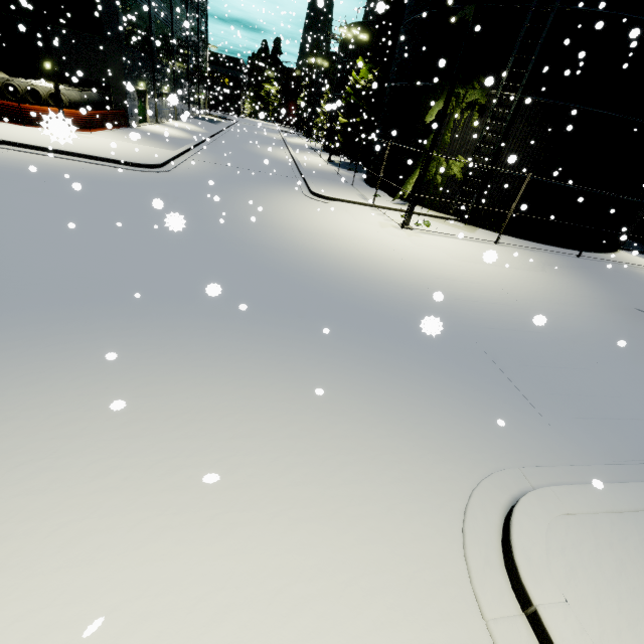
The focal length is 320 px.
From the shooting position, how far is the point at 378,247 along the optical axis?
11.8 m

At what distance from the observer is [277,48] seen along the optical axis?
248ft

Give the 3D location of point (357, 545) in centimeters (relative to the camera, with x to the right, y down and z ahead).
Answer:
(36, 226, 325)

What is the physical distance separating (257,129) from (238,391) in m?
59.1

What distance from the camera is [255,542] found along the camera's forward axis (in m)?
3.10

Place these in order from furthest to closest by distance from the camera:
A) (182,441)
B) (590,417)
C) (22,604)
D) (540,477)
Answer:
(590,417) > (540,477) > (182,441) > (22,604)

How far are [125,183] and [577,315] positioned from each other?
16435mm

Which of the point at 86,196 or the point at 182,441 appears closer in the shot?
the point at 182,441

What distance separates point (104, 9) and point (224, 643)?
32.3m

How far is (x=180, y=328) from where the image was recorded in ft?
18.4

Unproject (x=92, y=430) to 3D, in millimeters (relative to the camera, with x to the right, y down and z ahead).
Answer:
(-2671, 1256, 3740)

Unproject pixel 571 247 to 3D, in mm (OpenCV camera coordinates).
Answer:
(13801, -4154, 17844)

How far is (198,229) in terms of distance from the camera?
9789 mm

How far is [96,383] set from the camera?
429 centimetres

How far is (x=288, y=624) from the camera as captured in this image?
265 cm

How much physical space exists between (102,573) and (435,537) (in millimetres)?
3151

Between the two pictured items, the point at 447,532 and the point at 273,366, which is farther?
the point at 273,366

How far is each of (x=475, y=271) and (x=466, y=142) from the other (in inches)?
368

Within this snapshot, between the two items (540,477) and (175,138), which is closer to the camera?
(540,477)

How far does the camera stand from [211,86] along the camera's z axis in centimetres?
7456

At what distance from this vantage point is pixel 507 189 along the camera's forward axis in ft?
54.9

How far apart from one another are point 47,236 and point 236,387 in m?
6.60

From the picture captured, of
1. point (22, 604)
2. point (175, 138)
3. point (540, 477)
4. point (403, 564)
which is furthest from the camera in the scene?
point (175, 138)
